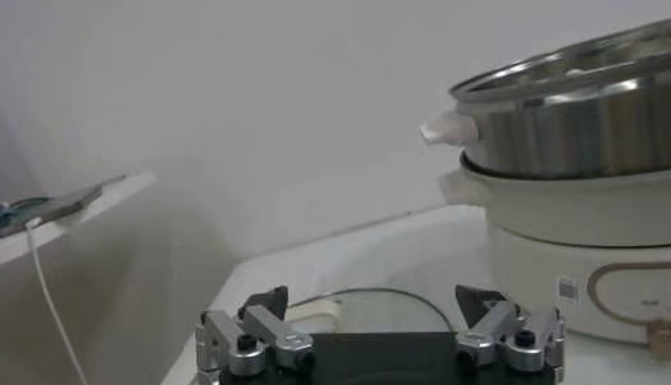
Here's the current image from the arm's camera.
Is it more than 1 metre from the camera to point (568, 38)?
No
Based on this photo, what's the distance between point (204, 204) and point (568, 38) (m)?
It's about 0.675 metres.
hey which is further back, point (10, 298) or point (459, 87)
Looks like point (10, 298).
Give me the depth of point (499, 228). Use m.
Approximately 0.384 metres.
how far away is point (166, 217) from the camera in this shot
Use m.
It's 0.781 metres away.
